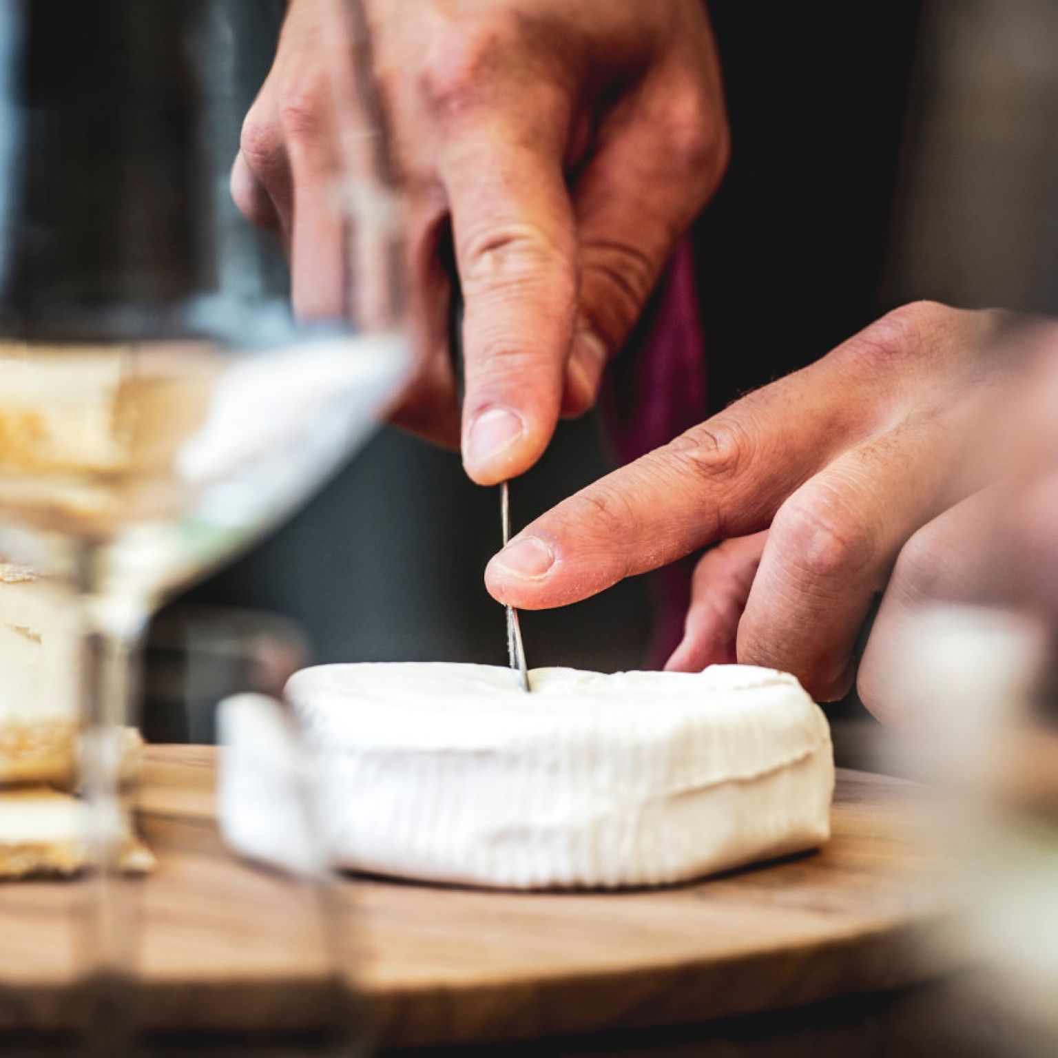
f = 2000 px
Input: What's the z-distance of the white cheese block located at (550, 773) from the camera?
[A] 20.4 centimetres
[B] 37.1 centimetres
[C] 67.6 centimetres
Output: B
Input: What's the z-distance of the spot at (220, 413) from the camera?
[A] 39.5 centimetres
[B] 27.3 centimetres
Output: B
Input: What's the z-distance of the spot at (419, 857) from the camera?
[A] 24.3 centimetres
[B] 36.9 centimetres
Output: B
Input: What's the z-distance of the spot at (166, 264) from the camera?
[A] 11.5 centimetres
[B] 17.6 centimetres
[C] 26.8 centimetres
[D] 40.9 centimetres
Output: C
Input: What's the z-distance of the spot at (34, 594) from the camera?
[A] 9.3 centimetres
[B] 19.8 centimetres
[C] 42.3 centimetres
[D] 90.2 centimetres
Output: C
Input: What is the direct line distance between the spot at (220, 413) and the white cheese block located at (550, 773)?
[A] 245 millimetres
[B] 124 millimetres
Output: B
